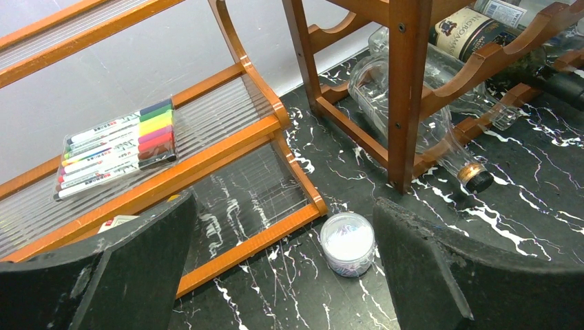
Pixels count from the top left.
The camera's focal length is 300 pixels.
Q1. Hand placement for shoving the black cap near (481, 181) away from the gripper: left or right side of it, from the camera's view?
1. left 2. right
A1. 1

Q2. With x growing to the right, is centre_x minus the black cap near (481, 181)'s x less than zero?
1. no 2. yes
A2. 2

